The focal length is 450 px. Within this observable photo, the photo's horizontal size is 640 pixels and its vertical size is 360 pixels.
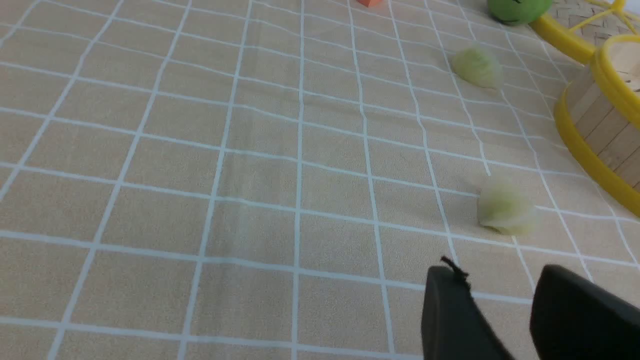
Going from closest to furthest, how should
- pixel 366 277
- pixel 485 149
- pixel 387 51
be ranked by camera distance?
pixel 366 277, pixel 485 149, pixel 387 51

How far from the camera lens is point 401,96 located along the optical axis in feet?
1.26

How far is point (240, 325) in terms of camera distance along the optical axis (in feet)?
0.67

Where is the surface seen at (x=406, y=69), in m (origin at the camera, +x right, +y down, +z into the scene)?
(0.077, -0.108, 0.419)

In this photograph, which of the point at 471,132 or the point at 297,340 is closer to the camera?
the point at 297,340

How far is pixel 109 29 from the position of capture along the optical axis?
1.073 ft

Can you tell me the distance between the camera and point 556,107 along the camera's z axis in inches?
17.31

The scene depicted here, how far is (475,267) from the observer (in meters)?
0.27

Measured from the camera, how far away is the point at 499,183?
34.0 centimetres

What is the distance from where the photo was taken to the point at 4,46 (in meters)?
0.28

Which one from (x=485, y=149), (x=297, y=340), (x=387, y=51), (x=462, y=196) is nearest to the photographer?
(x=297, y=340)

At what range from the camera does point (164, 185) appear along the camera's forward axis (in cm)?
24.6

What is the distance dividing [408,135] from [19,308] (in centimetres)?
26.4

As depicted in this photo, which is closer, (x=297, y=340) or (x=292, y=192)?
(x=297, y=340)

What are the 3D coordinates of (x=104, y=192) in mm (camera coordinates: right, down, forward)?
(-112, 4, 231)

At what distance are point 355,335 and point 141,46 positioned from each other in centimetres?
24.8

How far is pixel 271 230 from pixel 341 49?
22.3 cm

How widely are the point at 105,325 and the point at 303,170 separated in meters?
0.14

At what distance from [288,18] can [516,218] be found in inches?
10.41

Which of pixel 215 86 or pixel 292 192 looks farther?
pixel 215 86

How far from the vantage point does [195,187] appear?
0.25m

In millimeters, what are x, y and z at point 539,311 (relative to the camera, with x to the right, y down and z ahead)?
(52, 31, 110)

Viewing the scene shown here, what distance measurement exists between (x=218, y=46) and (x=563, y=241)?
29.2 centimetres
